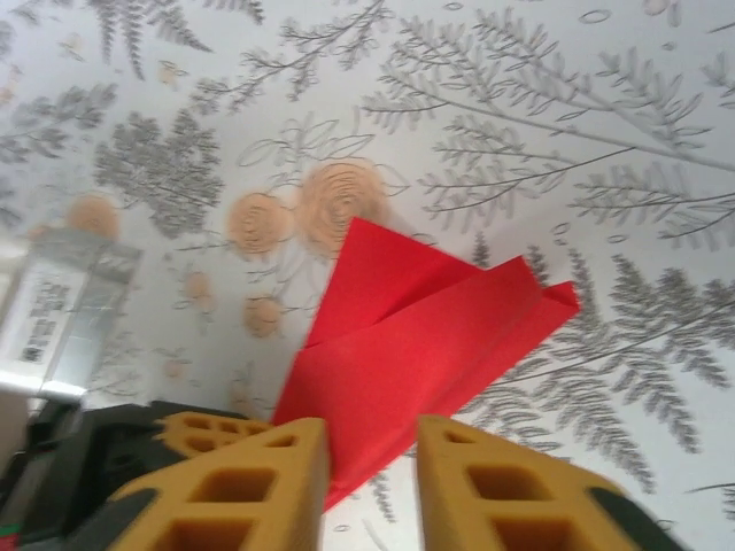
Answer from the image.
pixel (245, 192) depth (from camera): 197 mm
camera range to pixel (649, 482): 138 mm
pixel (87, 429) or pixel (358, 127) in front: pixel (87, 429)
pixel (341, 36) distance from lens: 179 mm
pixel (567, 72) distance from pixel (649, 482): 132 mm
pixel (567, 72) camera range: 146 mm
